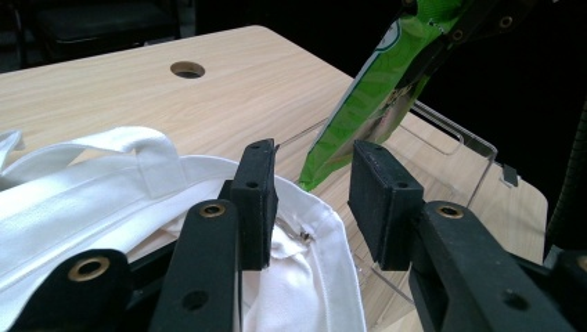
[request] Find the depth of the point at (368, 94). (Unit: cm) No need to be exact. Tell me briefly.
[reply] 16 centimeters or so.
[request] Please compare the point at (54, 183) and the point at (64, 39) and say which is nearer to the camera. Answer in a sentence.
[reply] The point at (54, 183) is nearer the lens.
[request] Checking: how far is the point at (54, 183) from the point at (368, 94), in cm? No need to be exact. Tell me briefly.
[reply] Straight line: 19 centimeters.
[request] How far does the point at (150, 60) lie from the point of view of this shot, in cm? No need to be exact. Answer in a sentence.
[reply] It's roughly 44 centimeters from the lens.
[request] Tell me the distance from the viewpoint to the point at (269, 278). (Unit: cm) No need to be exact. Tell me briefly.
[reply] 20 centimeters, roughly.
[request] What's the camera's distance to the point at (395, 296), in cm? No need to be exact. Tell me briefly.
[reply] Roughly 27 centimeters from the viewpoint.
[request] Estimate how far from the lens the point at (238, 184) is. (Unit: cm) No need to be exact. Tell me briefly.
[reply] Roughly 8 centimeters.
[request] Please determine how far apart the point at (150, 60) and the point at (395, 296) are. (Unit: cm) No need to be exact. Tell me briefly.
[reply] Straight line: 44 centimeters.
